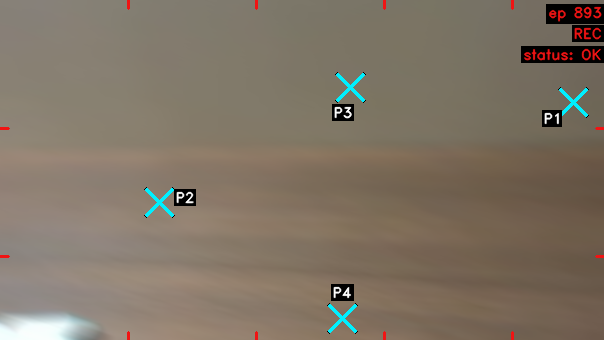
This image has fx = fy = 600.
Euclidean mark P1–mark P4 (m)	0.33
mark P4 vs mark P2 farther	mark P2
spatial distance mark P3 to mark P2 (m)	0.22
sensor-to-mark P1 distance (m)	0.57
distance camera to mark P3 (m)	0.62
